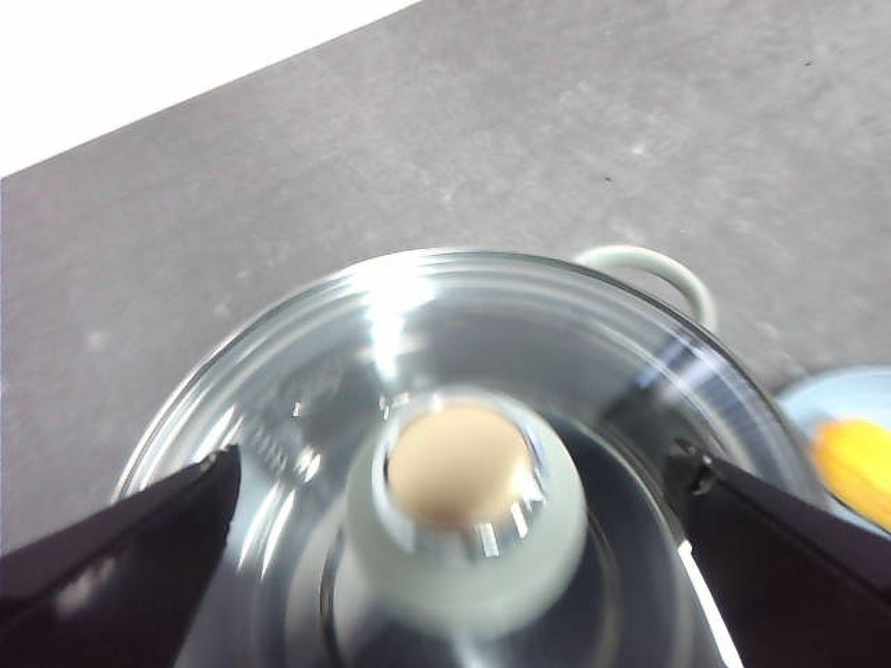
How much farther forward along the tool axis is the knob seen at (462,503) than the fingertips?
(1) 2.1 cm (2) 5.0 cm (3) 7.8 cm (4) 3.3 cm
(1) 2.1 cm
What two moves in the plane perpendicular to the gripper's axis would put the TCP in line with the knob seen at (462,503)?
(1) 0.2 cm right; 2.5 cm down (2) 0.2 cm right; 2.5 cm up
(1) 0.2 cm right; 2.5 cm down
